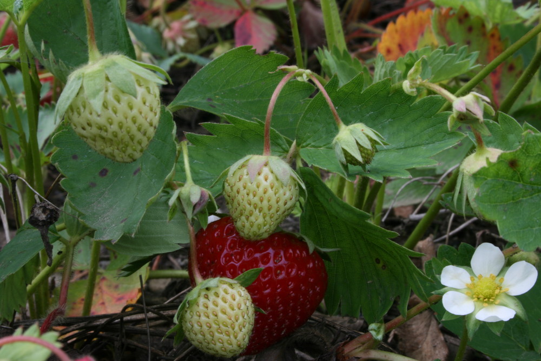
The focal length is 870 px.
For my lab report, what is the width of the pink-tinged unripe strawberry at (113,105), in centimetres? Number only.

2.4

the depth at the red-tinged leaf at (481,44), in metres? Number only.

0.331

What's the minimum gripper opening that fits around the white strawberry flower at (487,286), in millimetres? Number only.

25

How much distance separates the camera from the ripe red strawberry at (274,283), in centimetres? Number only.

23.4

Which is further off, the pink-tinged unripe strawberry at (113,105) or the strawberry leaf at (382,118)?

strawberry leaf

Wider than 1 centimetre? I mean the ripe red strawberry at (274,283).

yes

